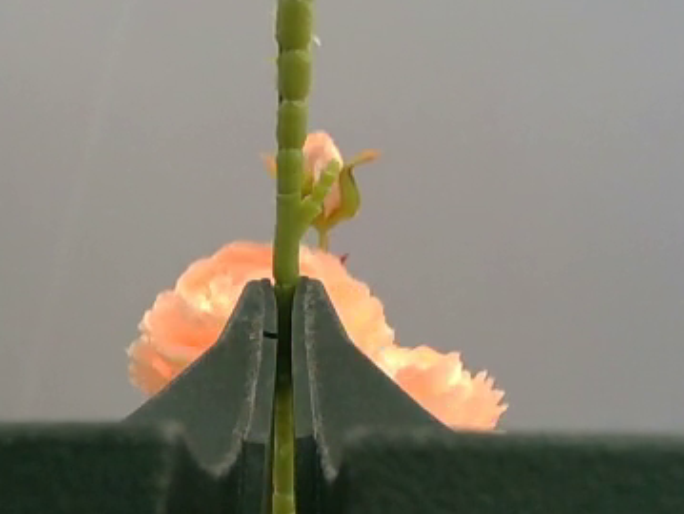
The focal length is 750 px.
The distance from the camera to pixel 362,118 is 65cm.
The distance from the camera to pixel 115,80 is 70cm.
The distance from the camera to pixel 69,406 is 69cm.
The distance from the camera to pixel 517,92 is 63cm.
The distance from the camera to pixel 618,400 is 61cm.
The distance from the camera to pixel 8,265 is 71cm.
